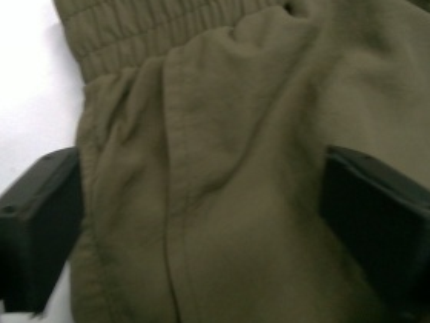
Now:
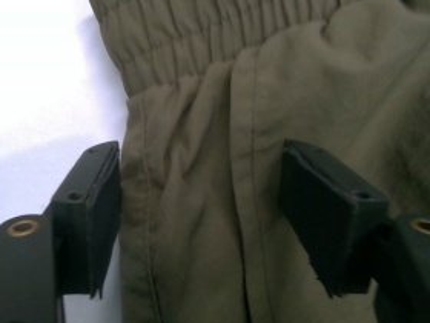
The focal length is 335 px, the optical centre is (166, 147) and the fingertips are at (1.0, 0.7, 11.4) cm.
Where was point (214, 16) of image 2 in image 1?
[150, 22]
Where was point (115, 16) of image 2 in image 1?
[74, 21]
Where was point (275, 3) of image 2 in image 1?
[196, 13]
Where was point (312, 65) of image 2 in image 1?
[222, 58]
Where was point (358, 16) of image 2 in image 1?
[257, 23]
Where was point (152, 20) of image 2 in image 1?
[103, 25]
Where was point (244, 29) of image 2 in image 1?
[173, 32]
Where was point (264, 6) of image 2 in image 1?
[188, 15]
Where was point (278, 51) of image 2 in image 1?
[198, 48]
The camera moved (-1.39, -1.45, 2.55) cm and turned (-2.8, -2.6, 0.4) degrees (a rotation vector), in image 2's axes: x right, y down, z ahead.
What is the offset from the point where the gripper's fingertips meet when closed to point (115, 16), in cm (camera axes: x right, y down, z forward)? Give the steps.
Same point in image 1: (74, 21)
Lens distortion: small
With the camera's turn undone = (74, 21) rotated by (2.8, 2.6, -0.4) degrees = (88, 4)
Parallax in x = 88 − 115 = -27 px
Pixels from centre = 88 − 166 = -78 px
Depth = (focal length × move right − pixels from centre × move ahead) / parallax = (335 × (-1.39) − (-78) × 2.55) / (-27) = (-465.65 − (-198.9)) / (-27) = -266.75 / (-27) = 9.9 cm
Right of the camera = (x − centre x) × depth / focal length = (115 − 166) × 9.9 / 335 = -1.5 cm
Down from the camera = (y − centre y) × depth / focal length = (16 − 147) × 9.9 / 335 = -3.9 cm
Offset = (right, down, depth) − fingertips = (-1.5, -3.9, 9.9) − (1.0, 0.7, 11.4) = (-2.5, -4.6, -1.5) cm
Between the fingers? no
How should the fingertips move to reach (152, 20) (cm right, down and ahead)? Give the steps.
Same point in image 1: (103, 25)
Lens distortion: small
With the camera's turn undone = (103, 25) rotated by (2.8, 2.6, -0.4) degrees = (117, 8)
Parallax in x = 117 − 152 = -35 px
Pixels from centre = 117 − 166 = -49 px
Depth = (focal length × move right − pixels from centre × move ahead) / parallax = (335 × (-1.39) − (-49) × 2.55) / (-35) = (-465.65 − (-124.95)) / (-35) = -340.7 / (-35) = 9.7 cm
Right of the camera = (x − centre x) × depth / focal length = (152 − 166) × 9.7 / 335 = -0.4 cm
Down from the camera = (y − centre y) × depth / focal length = (20 − 147) × 9.7 / 335 = -3.7 cm
Offset = (right, down, depth) − fingertips = (-0.4, -3.7, 9.7) − (1.0, 0.7, 11.4) = (-1.4, -4.4, -1.7) cm
Between the fingers? no
